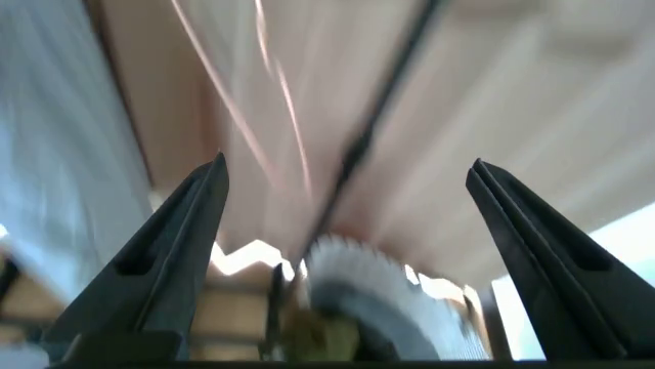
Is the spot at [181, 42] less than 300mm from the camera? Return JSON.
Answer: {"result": false}
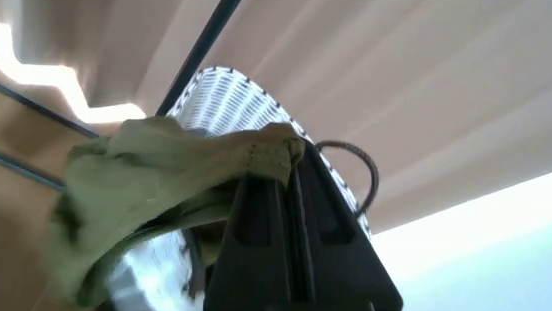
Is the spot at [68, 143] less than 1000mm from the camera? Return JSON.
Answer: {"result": true}
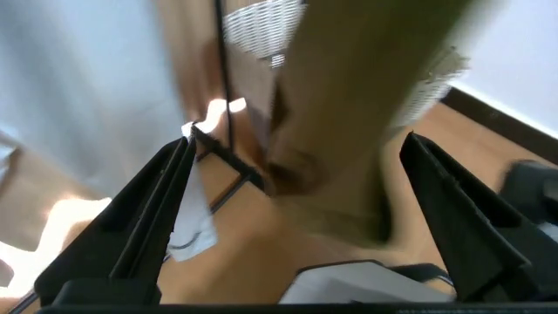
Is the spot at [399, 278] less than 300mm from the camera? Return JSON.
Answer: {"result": false}
